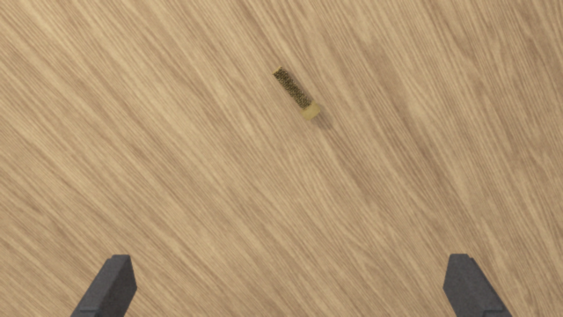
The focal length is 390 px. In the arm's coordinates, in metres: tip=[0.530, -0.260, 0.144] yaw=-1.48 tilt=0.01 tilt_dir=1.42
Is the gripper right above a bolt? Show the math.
Bolt: pixel (297, 94)
Spot straight below the gripper: (291, 93)
Offset right in the image ≈ 0.005 m
Offset up in the image ≈ 0.000 m
Image right, in the arm's axes = (cos(yaw), sin(yaw)) = (cos(-1.48), sin(-1.48)) = (0.091, -0.996)
Image up, in the arm's axes = (-sin(yaw), cos(yaw)) = (0.996, 0.091)
Move = offset right × image right + offset up × image up = 0.005 × (0.091, -0.996) + 0.000 × (0.996, 0.091) = (0.000, -0.005) m
New position = tip + move = (0.530, -0.260) + (0.000, -0.005) = (0.530, -0.265) m
Length of the move = √(0.000² + (-0.005)²) = 0.005 m
Lined up (within 0.02 m)? 0.005 < 0.02, so yes
